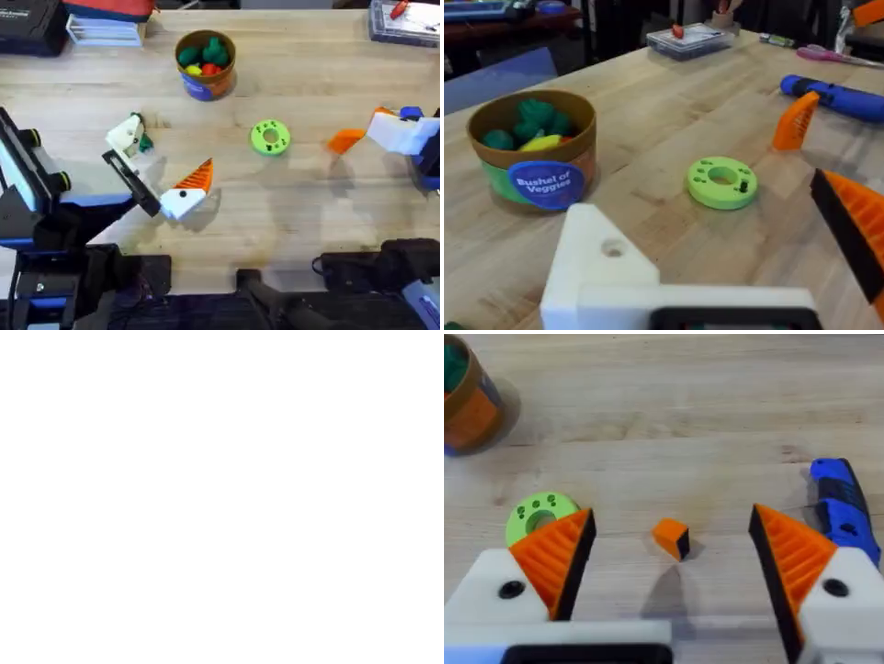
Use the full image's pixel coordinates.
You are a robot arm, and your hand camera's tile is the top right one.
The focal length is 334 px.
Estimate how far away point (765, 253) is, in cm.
35.7
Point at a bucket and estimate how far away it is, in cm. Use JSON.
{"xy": [531, 173], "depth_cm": 33.4}
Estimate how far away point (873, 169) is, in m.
0.484
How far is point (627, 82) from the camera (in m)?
0.686
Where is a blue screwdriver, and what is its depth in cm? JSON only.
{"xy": [839, 99], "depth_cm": 59.7}
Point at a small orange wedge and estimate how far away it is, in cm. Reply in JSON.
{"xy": [796, 120], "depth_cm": 48.4}
